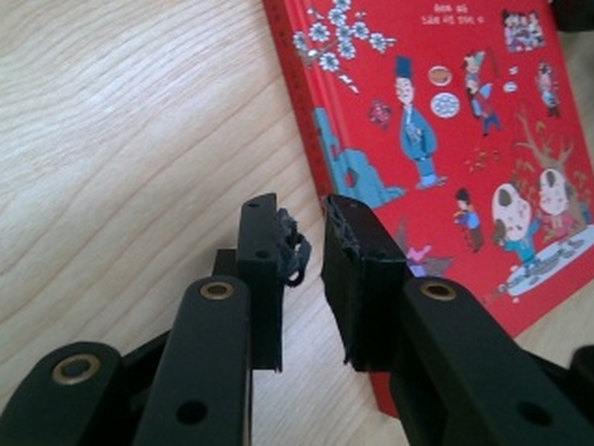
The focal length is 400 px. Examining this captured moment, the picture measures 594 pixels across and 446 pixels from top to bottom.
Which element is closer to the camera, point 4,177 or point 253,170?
point 4,177

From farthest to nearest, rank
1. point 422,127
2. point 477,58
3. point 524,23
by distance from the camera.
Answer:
point 524,23 > point 477,58 > point 422,127

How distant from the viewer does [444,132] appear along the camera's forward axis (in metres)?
0.17

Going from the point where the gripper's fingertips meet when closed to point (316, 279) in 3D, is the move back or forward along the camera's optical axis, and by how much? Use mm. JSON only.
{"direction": "forward", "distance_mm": 23}

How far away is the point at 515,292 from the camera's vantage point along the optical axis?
17.9cm

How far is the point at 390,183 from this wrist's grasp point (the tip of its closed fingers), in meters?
0.05

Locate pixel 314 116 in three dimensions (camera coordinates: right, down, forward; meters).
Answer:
(0.005, -0.035, 0.134)

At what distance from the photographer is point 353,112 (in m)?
0.14

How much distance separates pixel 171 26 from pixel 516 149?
158mm

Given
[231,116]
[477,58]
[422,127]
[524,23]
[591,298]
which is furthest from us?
[591,298]

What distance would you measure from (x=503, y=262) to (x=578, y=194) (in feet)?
0.25

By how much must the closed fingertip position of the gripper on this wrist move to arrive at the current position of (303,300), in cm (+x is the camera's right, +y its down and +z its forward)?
(0.2, 2.3, 2.1)

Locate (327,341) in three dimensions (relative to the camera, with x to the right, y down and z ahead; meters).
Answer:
(0.010, 0.040, 0.137)

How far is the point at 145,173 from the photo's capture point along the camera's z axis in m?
0.11

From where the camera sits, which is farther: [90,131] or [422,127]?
[422,127]

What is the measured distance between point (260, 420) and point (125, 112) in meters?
0.10

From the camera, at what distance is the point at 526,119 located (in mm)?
199

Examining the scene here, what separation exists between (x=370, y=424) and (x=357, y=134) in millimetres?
101

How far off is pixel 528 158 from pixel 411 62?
0.08 m

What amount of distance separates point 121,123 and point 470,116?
0.14m

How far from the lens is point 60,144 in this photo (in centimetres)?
9.8

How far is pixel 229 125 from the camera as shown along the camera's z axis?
0.13 metres

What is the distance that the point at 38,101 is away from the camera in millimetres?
96

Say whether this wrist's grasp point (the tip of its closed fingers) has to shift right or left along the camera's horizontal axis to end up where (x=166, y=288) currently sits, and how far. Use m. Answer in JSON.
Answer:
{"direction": "left", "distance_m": 0.036}

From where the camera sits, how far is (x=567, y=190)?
21.2 centimetres

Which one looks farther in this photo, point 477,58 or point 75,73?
point 477,58

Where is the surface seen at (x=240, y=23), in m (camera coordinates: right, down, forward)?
(-0.019, -0.066, 0.132)
